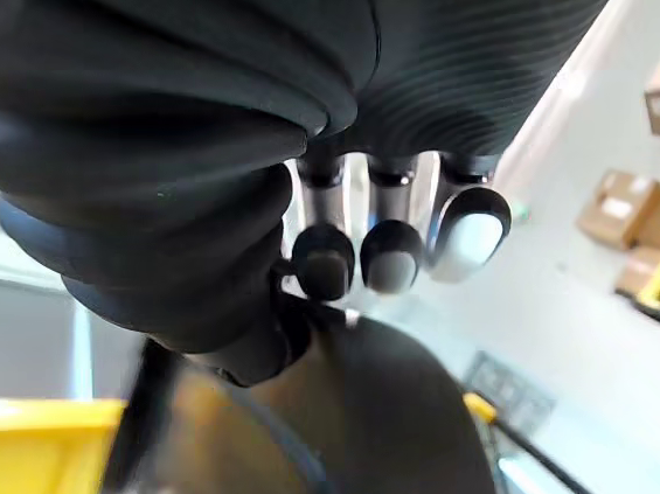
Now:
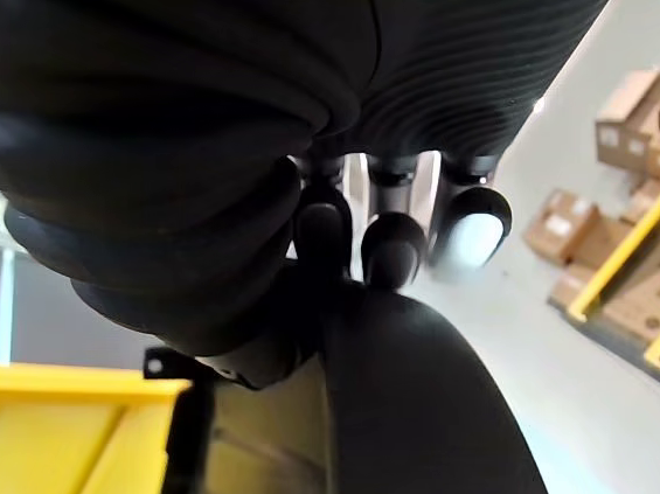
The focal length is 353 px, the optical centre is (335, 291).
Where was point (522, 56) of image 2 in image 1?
on the gripper
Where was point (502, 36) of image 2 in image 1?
on the gripper
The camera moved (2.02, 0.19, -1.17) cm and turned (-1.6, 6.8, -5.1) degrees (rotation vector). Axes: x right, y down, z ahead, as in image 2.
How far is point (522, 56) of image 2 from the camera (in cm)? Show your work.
Match in image 1: it moves with the camera, so can't triangulate
Estimated depth ≈ 6.6 cm
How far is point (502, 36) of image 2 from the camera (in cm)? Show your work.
Match in image 1: it moves with the camera, so can't triangulate
Estimated depth ≈ 6.2 cm
